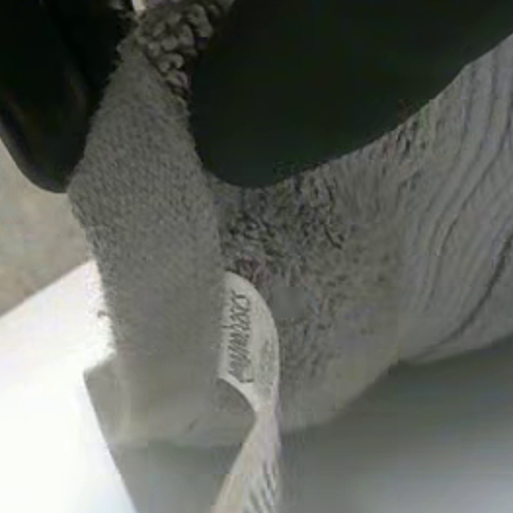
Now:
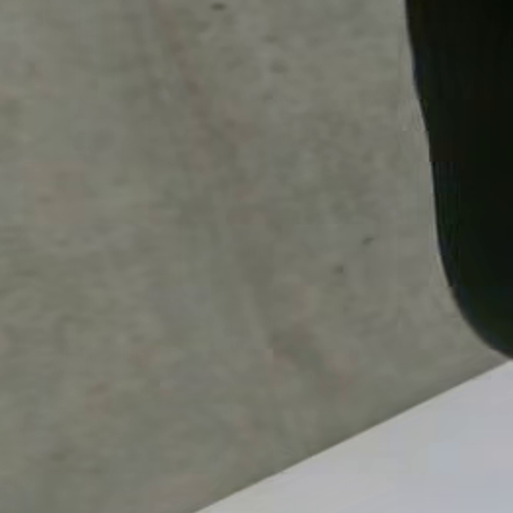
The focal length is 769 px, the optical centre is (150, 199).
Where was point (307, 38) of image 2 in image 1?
out of view
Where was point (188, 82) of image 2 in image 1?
out of view
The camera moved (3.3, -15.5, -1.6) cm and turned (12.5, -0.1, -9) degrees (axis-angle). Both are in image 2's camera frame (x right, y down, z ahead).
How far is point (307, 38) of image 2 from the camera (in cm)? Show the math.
Same point in image 1: out of view, so can't triangulate
Estimated depth ≈ 72.2 cm
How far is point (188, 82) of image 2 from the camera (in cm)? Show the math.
Same point in image 1: out of view, so can't triangulate
Estimated depth ≈ 70.1 cm
